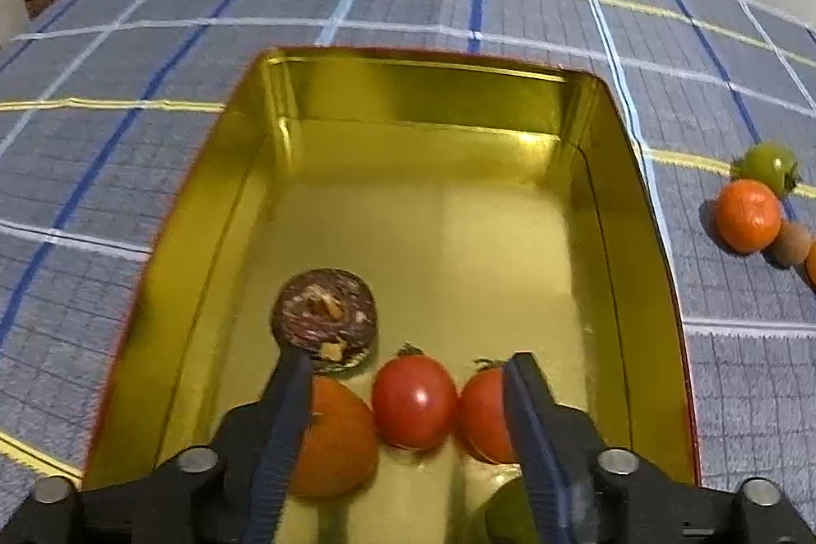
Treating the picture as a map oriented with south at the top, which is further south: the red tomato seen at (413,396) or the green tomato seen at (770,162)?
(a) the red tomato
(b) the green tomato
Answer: b
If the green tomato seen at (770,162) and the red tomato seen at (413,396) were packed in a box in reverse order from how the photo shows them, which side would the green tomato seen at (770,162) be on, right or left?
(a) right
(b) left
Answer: b
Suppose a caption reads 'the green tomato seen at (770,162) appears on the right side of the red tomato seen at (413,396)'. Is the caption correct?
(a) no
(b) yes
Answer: b
